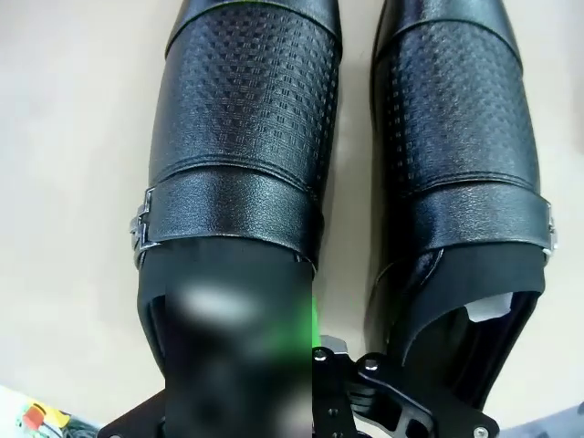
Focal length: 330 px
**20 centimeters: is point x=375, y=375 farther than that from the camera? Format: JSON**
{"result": false}

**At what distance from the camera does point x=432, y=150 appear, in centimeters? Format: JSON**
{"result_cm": 11.6}

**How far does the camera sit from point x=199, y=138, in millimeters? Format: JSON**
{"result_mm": 106}

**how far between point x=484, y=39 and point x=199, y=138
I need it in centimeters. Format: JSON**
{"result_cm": 12.7}

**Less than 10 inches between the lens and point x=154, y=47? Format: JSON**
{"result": true}

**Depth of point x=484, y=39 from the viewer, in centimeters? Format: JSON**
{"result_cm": 11.1}

